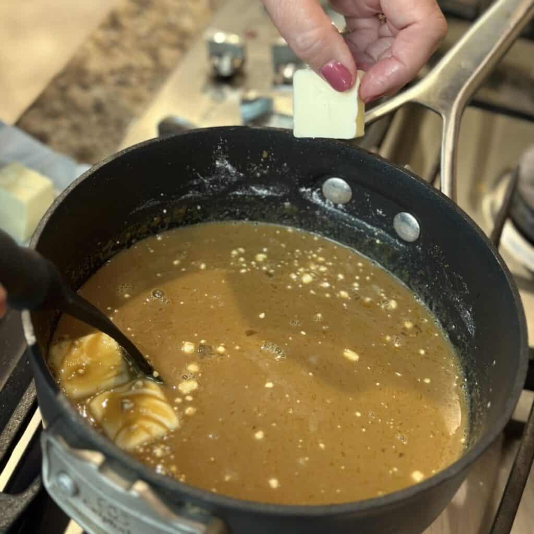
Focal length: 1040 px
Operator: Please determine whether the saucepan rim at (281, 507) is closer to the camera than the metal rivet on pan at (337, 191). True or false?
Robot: true
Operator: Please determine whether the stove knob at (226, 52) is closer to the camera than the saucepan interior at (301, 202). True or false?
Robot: false
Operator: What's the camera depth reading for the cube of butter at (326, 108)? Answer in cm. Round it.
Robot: 50 centimeters
